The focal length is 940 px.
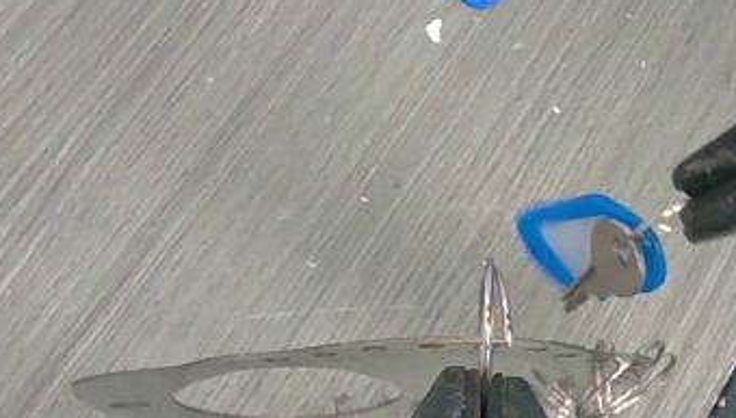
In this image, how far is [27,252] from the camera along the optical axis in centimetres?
36.9

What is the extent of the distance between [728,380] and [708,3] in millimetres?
179

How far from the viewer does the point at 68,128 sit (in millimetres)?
384

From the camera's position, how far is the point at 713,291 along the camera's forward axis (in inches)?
15.59

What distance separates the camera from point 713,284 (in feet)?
1.30

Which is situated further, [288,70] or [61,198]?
[288,70]

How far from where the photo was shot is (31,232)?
1.219 feet

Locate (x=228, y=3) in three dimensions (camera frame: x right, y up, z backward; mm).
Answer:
(-56, 85, -405)

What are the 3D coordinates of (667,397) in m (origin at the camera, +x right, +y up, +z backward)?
(0.128, -0.080, -0.381)

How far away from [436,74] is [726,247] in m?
0.15

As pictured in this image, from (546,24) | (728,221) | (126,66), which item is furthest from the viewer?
(546,24)

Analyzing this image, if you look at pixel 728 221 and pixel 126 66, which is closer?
pixel 728 221

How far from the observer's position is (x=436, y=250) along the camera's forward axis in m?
0.39

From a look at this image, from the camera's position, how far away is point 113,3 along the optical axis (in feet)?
1.31

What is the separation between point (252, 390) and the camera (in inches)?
14.35

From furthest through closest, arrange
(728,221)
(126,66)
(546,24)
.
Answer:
(546,24) → (126,66) → (728,221)

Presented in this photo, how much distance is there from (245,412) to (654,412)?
0.17 metres

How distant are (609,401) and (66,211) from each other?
22.7cm

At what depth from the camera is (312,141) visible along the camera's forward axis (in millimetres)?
393

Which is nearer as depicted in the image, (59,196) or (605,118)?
(59,196)

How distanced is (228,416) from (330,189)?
3.89 inches

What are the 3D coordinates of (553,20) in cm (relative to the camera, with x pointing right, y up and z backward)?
(8.4, 8.5, -42.1)

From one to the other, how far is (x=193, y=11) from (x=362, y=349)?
15.6cm
